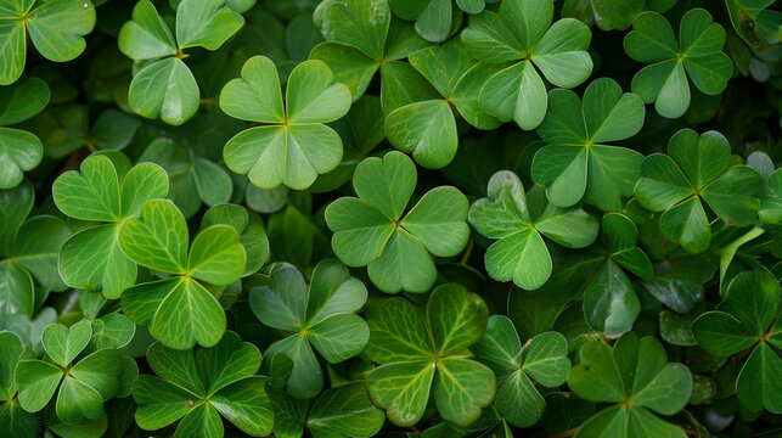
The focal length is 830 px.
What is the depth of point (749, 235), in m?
0.18
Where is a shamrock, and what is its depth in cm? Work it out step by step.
Location: (186, 268)
Endpoints: (163, 200), (193, 343)
Size in pixels = sqrt((193 - 163)^2 + (343 - 200)^2) = 146 px
Physical size: about 3.1 cm
Distance = focal length * physical size / size in pixels = 830 * 3.1 / 146 = 17.6 cm
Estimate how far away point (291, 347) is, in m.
0.18
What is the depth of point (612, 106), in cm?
18.4
